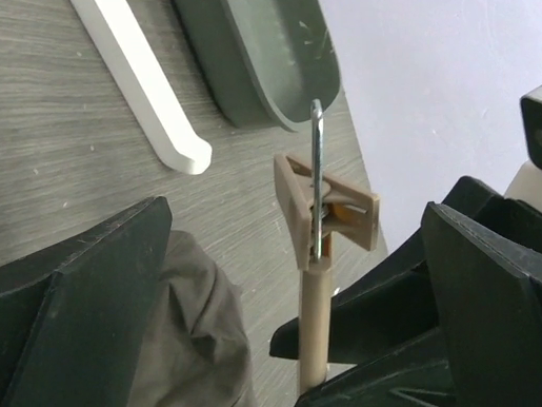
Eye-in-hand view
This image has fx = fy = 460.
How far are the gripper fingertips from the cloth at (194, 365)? 0.179 m
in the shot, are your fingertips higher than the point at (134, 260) yes
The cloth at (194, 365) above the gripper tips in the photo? no
